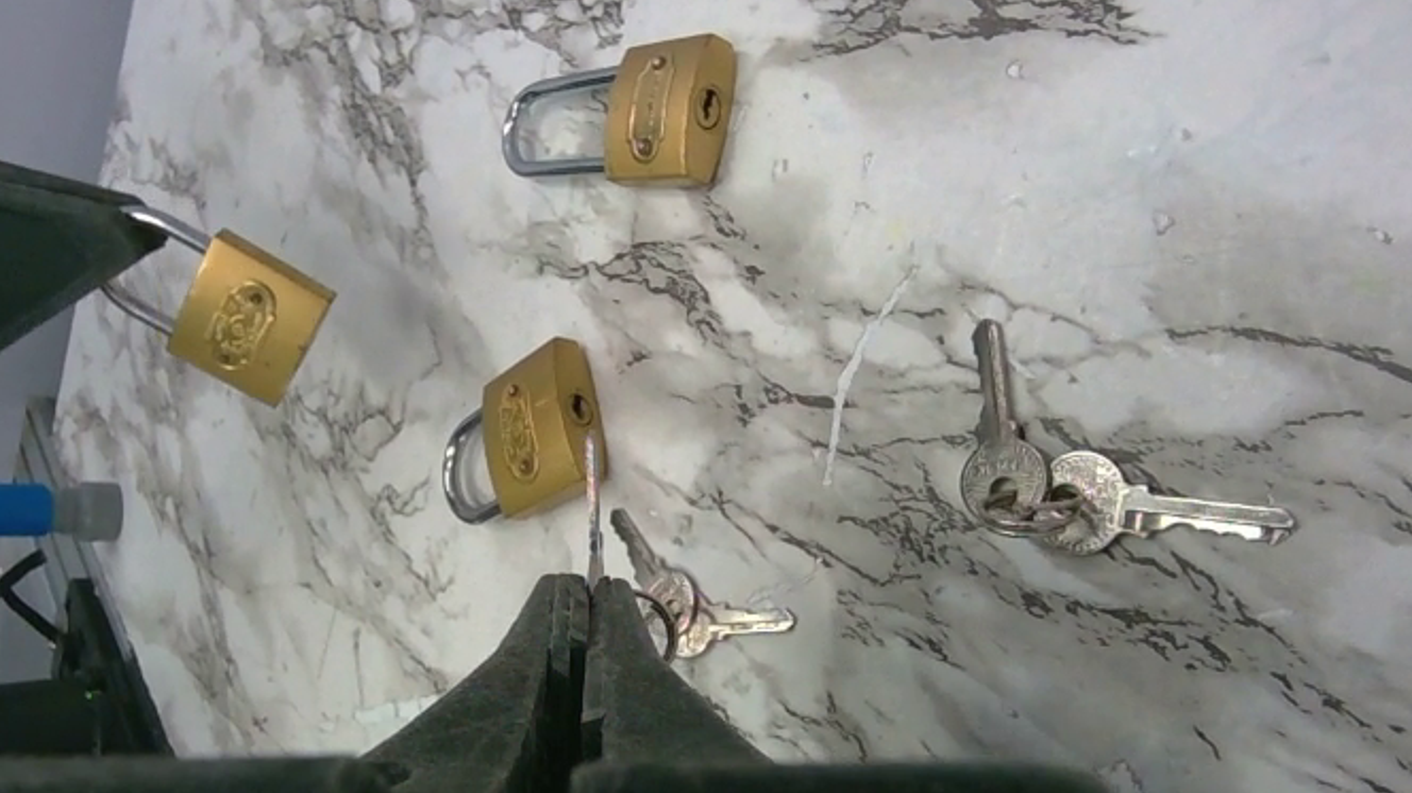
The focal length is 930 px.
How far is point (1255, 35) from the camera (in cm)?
12.9
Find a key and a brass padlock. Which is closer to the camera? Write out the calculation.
Key: pixel (1125, 511), depth: about 13.7 cm
Brass padlock: pixel (241, 330), depth: about 22.9 cm
Compare the depths: 13.7 < 22.9
Closer: key
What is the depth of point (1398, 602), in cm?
11.5
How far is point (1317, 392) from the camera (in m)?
0.122
